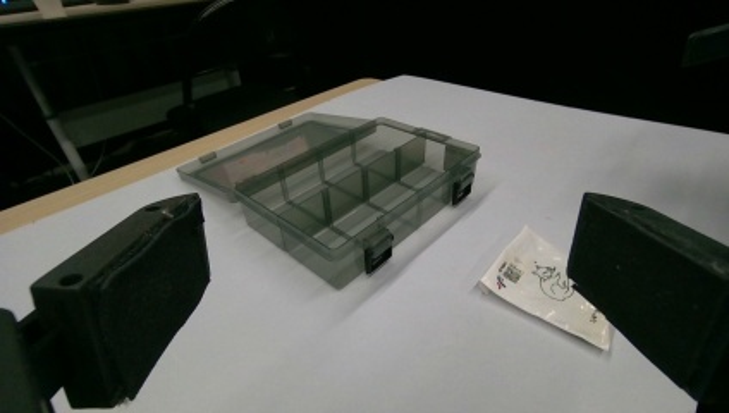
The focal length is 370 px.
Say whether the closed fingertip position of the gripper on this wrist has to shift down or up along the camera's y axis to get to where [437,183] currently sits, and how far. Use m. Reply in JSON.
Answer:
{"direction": "up", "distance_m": 0.022}

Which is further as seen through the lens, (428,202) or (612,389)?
(428,202)

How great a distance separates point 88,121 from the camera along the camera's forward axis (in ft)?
4.668

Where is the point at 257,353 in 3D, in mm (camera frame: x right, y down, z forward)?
(-68, 93, 235)

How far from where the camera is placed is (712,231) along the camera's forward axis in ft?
1.014

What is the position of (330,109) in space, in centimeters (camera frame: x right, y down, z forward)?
(-5.2, -14.9, 57.3)

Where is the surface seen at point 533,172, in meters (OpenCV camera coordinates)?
(0.180, -0.036, 0.396)

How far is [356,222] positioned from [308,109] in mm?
301

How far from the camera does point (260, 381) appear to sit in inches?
8.65

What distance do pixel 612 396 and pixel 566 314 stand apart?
0.052 meters

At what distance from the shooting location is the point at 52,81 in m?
1.303

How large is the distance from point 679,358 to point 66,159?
1889 millimetres

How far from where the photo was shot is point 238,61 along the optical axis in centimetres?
163.0

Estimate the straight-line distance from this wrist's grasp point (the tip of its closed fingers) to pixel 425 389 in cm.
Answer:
14.5

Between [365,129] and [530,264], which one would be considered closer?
[530,264]

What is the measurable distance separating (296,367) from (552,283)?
0.184 m

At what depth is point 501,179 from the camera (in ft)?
1.274

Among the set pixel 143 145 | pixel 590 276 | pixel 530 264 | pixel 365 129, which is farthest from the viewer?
pixel 143 145

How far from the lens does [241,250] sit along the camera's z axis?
0.316m

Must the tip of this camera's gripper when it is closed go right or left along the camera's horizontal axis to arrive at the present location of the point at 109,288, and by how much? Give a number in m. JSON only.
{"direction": "left", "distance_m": 0.048}

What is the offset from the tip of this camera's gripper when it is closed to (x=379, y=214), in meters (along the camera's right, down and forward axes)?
(0.004, 0.005, 0.236)

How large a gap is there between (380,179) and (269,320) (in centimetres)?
17.5

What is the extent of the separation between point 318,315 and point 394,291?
5.7 cm

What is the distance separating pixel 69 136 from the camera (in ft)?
4.584

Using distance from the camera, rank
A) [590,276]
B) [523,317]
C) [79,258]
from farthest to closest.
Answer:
[523,317]
[590,276]
[79,258]

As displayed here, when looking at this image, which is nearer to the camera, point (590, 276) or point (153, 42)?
point (590, 276)

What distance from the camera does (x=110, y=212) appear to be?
1.213ft
